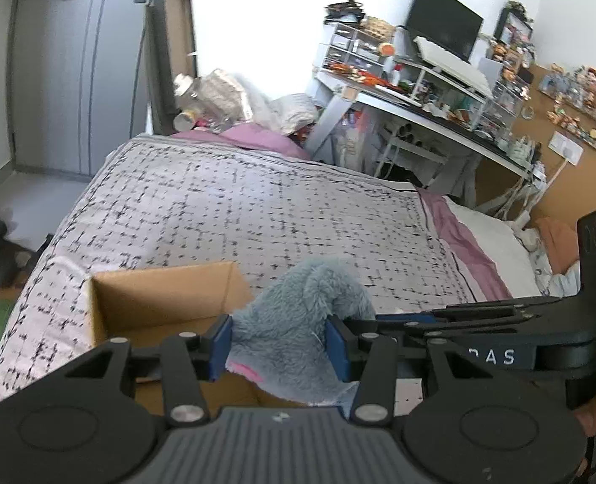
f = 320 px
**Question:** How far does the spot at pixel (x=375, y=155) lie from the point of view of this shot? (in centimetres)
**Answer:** Estimated at 118.9 centimetres.

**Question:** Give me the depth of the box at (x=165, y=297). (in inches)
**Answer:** Roughly 12.0 inches.

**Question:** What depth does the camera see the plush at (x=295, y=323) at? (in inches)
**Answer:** 5.6 inches, roughly.

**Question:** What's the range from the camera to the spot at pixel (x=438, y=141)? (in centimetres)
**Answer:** It's roughly 125.3 centimetres from the lens.

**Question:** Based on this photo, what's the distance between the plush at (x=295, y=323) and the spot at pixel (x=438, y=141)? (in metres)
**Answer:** Around 1.365 metres.

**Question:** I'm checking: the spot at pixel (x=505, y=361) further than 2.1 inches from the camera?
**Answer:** yes

